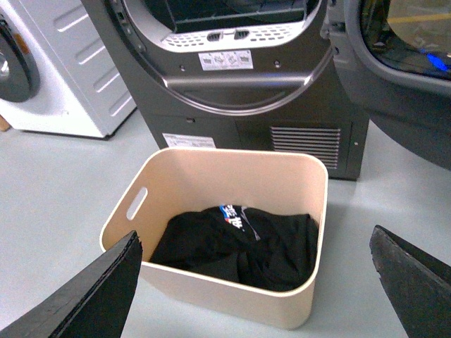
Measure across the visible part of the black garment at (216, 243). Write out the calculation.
Actual size ≈ 32.7 cm
Endpoints: (162, 236), (315, 256)
Apparent size = √((315 - 162)² + (256 - 236)²) = 154 px
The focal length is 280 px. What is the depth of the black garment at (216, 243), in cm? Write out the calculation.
Distance = focal length × actual size / apparent size = 280 × 32.7 / 154 = 59.5 cm
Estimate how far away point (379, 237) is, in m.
0.095
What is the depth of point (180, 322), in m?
0.557
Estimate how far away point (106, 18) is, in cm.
61.4
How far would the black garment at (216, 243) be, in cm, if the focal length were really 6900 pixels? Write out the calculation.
Distance = focal length × actual size / apparent size = 6900 × 32.7 / 154 = 1465.1 cm
